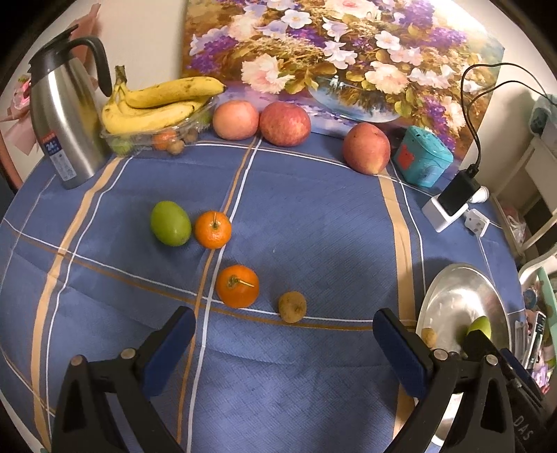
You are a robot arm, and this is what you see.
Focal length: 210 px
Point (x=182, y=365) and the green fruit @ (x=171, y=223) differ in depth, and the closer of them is point (x=182, y=365).
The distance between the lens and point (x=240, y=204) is 0.239 meters.
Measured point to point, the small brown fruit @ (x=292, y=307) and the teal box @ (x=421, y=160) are 0.303 meters apart.
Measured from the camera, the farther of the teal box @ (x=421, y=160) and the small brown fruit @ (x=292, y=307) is the teal box.
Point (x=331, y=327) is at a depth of 0.184 meters.
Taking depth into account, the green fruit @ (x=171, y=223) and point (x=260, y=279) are 0.101 meters apart.
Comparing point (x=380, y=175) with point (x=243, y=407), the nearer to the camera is point (x=243, y=407).
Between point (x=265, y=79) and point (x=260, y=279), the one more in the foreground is point (x=260, y=279).
